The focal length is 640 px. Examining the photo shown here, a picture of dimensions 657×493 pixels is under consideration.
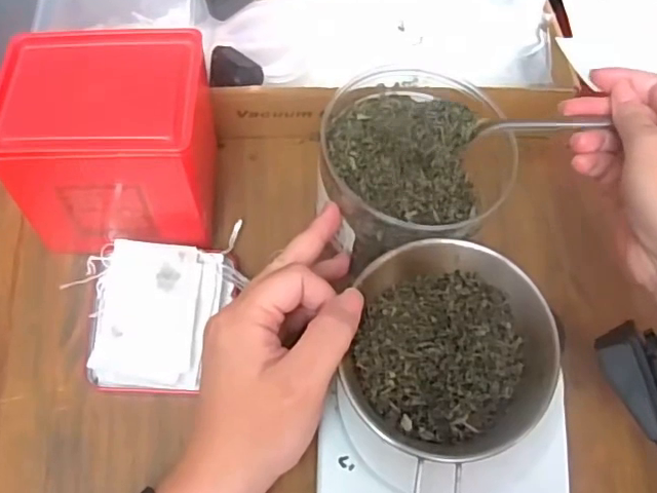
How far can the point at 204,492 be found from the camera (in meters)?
0.290

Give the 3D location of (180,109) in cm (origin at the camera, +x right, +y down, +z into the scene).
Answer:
(-8.0, -7.4, 33.3)

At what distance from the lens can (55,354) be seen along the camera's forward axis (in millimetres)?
382

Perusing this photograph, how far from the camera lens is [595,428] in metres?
0.390

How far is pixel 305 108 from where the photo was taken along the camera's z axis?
0.431 metres

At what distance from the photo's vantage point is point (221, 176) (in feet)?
1.487

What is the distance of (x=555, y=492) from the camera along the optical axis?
34.8 centimetres

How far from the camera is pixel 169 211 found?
1.205 ft

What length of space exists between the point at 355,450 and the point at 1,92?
0.289m

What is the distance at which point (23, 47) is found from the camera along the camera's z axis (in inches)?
13.44

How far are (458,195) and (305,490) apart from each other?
224 millimetres

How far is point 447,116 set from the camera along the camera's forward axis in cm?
35.1

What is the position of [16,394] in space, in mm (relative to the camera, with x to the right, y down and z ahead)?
(-201, 98, 368)

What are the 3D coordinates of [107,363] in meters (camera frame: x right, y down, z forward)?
(-0.133, 0.072, 0.364)

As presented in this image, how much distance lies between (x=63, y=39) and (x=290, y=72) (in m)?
0.161
